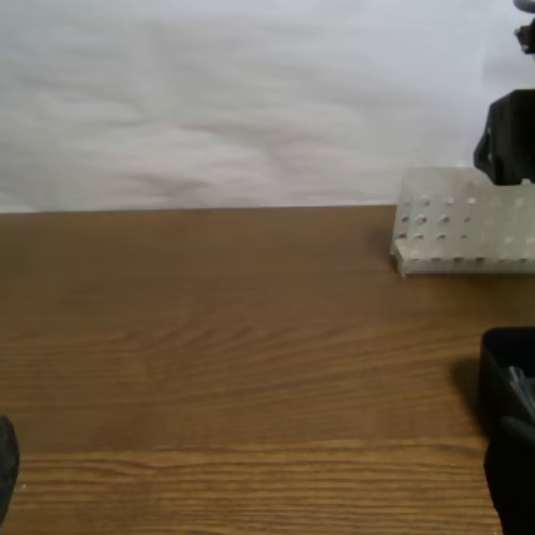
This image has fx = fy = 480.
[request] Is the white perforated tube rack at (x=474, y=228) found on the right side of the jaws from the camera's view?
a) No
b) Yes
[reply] b
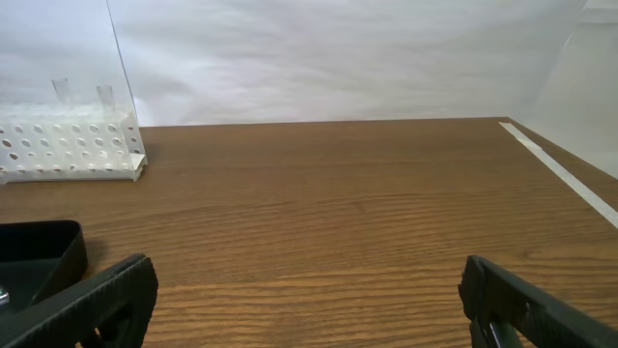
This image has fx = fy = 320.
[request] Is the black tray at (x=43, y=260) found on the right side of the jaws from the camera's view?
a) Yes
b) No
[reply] b
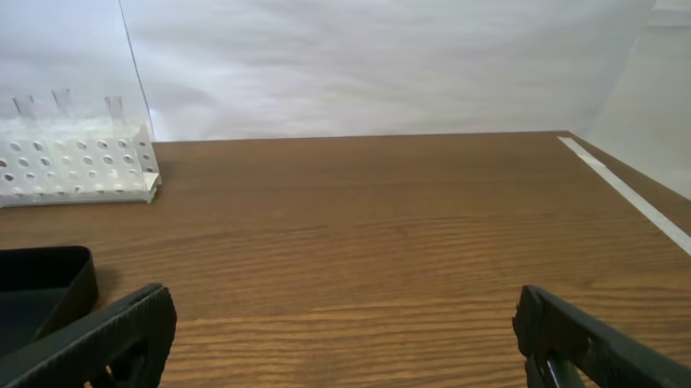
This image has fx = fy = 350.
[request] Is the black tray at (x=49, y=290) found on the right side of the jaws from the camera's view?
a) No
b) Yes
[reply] a
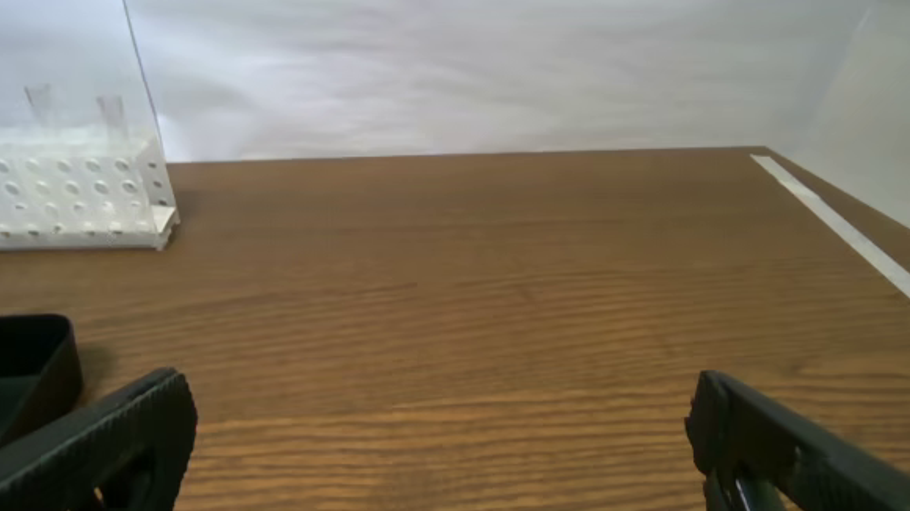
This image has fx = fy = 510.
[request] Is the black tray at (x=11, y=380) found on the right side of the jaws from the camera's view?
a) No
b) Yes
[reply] a
